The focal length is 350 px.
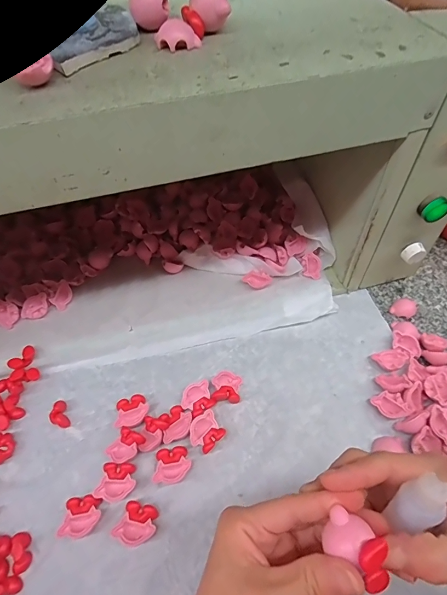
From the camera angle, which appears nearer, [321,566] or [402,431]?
[321,566]

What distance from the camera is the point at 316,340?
0.446 meters

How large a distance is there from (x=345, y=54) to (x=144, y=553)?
0.439 meters

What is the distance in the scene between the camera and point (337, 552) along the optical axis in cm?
18.8

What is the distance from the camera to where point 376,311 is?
0.466 meters

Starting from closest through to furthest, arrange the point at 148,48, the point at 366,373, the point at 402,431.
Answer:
the point at 148,48, the point at 402,431, the point at 366,373

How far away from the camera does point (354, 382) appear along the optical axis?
0.410m

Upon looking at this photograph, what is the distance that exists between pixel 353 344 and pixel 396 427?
10.4cm

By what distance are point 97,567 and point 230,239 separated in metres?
0.383

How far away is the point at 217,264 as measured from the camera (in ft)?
1.587

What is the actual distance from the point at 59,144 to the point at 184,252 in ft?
0.864

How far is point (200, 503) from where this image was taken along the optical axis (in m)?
0.338

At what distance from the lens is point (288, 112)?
254mm

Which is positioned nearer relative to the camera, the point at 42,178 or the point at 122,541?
the point at 42,178

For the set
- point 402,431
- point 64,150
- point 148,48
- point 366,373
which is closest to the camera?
point 64,150

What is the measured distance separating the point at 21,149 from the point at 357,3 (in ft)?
0.985

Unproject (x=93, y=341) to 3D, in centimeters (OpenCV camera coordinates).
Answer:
(-16.2, 5.5, 43.9)

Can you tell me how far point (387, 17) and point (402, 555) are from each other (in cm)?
37.6

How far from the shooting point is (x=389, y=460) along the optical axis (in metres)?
0.213

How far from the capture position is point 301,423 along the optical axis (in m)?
0.381

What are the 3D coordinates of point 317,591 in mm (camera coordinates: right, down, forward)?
(48, 151, 180)

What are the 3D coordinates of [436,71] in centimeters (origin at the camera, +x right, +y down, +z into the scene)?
(15.4, -16.3, 25.4)

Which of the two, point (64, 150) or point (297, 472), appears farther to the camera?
point (297, 472)
